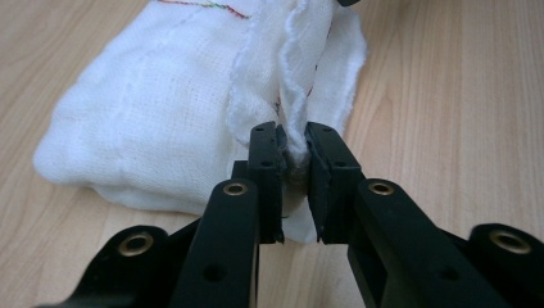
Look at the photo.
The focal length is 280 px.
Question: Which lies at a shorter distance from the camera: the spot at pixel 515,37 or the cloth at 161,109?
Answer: Between the spot at pixel 515,37 and the cloth at 161,109, the one more in the foreground is the cloth at 161,109.

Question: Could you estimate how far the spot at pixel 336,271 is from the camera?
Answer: The estimated depth of the spot at pixel 336,271 from the camera is 0.119 m.

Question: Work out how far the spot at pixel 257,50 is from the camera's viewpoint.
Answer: From the viewpoint of this photo, the spot at pixel 257,50 is 0.100 m away.

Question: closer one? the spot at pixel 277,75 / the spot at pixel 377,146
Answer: Comparing the spot at pixel 277,75 and the spot at pixel 377,146, the smaller distance from the camera belongs to the spot at pixel 277,75.

